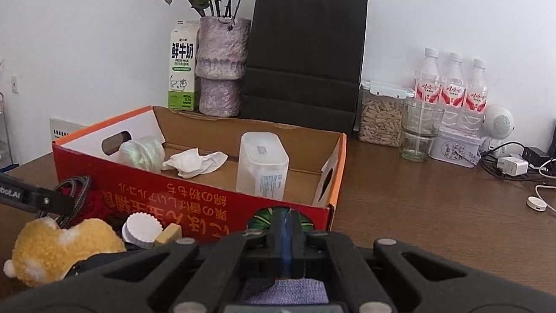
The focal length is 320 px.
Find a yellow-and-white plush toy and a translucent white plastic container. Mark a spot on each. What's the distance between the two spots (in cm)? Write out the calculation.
Yellow-and-white plush toy: at (46, 251), depth ~ 17.2 cm
Translucent white plastic container: at (263, 159), depth ~ 29.9 cm
Difference in the image plane ~ 16.6 cm
Depth difference = 29.9 - 17.2 = 12.7 cm
Distance = sqrt(difference in the image plane**2 + depth difference**2) = sqrt(16.6**2 + 12.7**2) = 20.9 cm
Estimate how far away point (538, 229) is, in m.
0.341
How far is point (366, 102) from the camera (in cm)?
63.8
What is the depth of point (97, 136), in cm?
37.5
